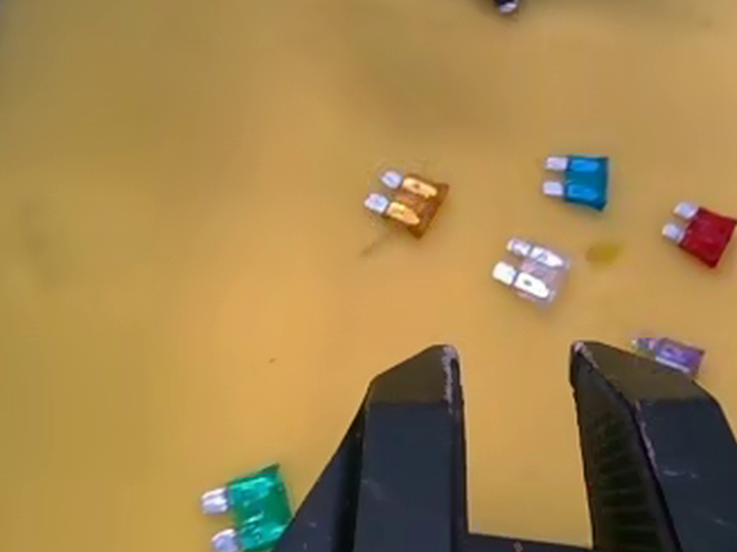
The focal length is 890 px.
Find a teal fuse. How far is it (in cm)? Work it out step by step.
Pixel: (255, 499)
Endpoints: (238, 479), (258, 550)
Span in pixels = sqrt((258 - 238)**2 + (550 - 479)**2) = 74 px
Physical span ~ 1.6 cm
Depth = focal length * physical span / span in pixels = 890 * 1.6 / 74 = 19.2 cm
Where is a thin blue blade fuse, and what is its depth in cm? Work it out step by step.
Pixel: (582, 183)
Endpoints: (544, 182), (607, 182)
Span in pixels = 607 - 544 = 63 px
Physical span ~ 1.9 cm
Depth = focal length * physical span / span in pixels = 890 * 1.9 / 63 = 26.8 cm
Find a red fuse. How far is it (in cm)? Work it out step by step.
Pixel: (702, 233)
Endpoints: (677, 220), (726, 244)
Span in pixels = sqrt((726 - 677)**2 + (244 - 220)**2) = 55 px
Physical span ~ 1.6 cm
Depth = focal length * physical span / span in pixels = 890 * 1.6 / 55 = 25.9 cm
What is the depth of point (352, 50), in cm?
27.2
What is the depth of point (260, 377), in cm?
21.5
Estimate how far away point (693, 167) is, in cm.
27.7
